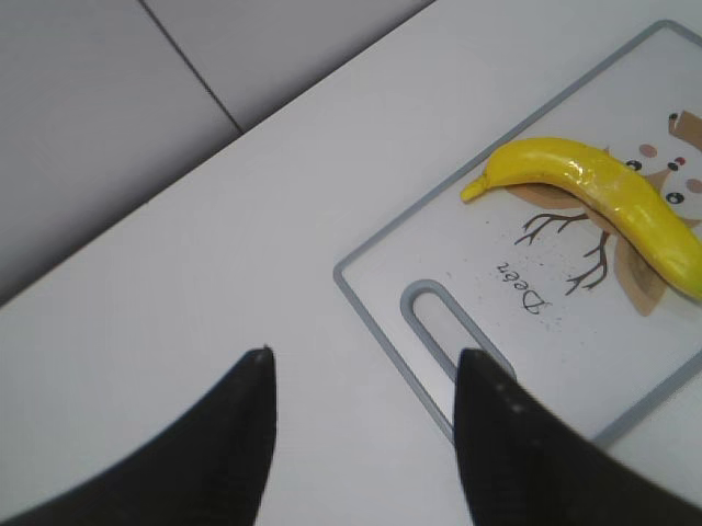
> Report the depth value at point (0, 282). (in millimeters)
566 millimeters
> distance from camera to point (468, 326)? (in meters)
0.41 meters
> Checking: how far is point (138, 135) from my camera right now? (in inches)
21 inches
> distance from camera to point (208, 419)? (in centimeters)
9 centimeters
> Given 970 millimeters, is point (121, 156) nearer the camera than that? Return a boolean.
true
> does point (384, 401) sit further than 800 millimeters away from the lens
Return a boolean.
false
